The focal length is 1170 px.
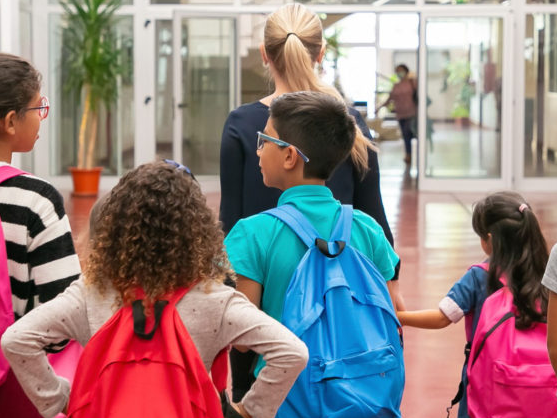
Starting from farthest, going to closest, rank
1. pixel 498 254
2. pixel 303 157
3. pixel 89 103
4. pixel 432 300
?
1. pixel 89 103
2. pixel 432 300
3. pixel 498 254
4. pixel 303 157

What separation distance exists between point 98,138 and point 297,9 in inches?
476

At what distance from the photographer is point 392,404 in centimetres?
215

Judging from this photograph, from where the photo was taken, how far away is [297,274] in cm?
217

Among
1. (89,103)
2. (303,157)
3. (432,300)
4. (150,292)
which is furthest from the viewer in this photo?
(89,103)

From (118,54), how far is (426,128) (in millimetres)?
3913

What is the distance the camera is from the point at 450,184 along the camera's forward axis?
572 inches

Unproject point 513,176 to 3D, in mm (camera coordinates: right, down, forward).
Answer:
(2952, -407, 14713)

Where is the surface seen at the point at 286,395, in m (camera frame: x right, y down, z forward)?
(0.01, 0.33, 2.06)

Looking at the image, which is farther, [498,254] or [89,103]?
[89,103]

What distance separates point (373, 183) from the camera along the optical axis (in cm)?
283

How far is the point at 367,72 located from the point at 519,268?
16909 mm

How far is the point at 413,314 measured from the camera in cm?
286

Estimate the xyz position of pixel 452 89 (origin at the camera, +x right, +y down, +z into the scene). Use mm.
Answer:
(2157, -1480, 14538)

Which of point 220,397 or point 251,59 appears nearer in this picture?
point 220,397

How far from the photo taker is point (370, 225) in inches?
93.8

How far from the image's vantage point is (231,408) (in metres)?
2.05

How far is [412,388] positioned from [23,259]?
9.93 ft

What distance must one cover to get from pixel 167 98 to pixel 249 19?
143 centimetres

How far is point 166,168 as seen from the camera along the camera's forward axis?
202 centimetres

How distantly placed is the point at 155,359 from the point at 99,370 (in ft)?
0.32

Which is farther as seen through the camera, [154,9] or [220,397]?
[154,9]

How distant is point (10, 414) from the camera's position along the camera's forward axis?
2.21 metres
